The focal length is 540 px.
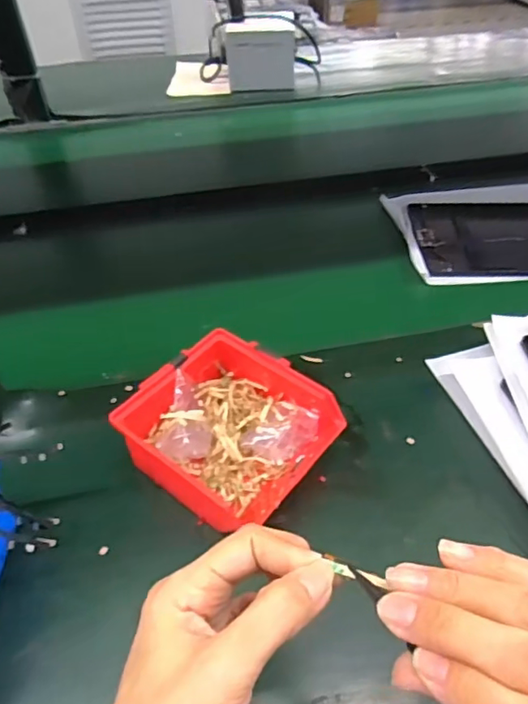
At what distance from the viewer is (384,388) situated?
1.604ft

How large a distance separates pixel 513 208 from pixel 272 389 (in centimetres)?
46.9

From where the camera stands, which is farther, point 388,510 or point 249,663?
point 388,510

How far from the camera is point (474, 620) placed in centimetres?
17.3

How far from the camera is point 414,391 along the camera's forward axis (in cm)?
48.5

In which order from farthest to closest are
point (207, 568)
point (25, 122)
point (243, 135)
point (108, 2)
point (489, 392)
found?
point (108, 2)
point (243, 135)
point (25, 122)
point (489, 392)
point (207, 568)

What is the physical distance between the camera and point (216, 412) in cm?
43.5

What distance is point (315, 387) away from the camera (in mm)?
411

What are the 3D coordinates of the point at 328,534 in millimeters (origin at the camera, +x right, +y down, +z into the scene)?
(48, 138, 402)

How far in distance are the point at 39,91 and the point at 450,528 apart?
0.916 meters

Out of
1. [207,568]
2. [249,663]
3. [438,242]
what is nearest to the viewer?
[249,663]

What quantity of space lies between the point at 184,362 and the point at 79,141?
72.9 centimetres

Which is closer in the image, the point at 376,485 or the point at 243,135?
the point at 376,485

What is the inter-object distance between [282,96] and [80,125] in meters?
0.378

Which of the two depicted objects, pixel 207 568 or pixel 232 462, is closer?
pixel 207 568

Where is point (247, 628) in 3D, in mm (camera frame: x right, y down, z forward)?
(-6, 99, 193)

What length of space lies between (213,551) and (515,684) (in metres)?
0.122

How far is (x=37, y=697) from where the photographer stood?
1.120 feet

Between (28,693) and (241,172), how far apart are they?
1.108 m

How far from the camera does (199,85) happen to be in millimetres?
1052

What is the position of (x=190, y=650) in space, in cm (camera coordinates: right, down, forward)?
(-2.7, 11.1, 19.9)

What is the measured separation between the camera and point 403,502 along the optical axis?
41.7 cm

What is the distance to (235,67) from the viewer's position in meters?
1.010
